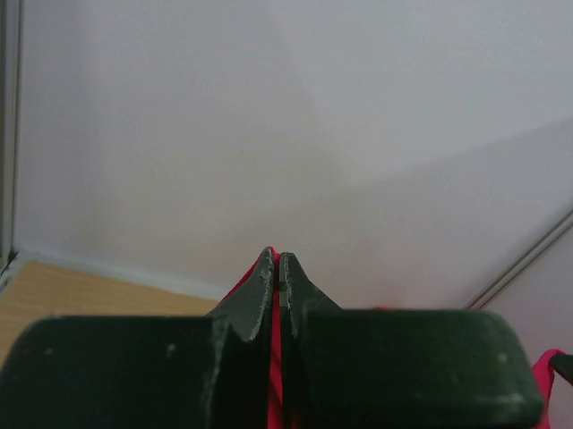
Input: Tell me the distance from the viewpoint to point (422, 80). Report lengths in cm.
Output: Approximately 63.7 cm
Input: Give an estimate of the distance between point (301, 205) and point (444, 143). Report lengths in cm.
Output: Approximately 32.3 cm
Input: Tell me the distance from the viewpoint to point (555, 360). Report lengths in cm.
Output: Approximately 43.3 cm
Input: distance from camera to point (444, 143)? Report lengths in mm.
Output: Approximately 720 mm
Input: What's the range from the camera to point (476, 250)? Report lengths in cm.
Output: Approximately 92.6 cm
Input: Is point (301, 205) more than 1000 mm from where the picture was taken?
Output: Nope
